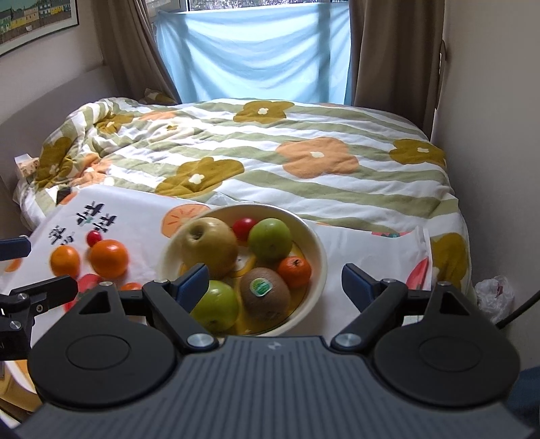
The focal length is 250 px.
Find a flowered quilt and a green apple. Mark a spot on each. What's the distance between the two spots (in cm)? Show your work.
Flowered quilt: at (336, 165), depth ≈ 79.5 cm
Green apple: at (270, 238), depth ≈ 28.6 cm
Offset in the image plane ≈ 27.1 cm
Depth offset = 79.5 − 28.6 = 50.9 cm
Total distance = √(offset in the image plane² + depth offset²) = √(27.1² + 50.9²) = 57.7 cm
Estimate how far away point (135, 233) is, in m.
0.366
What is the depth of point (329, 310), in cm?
26.0
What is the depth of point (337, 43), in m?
1.205
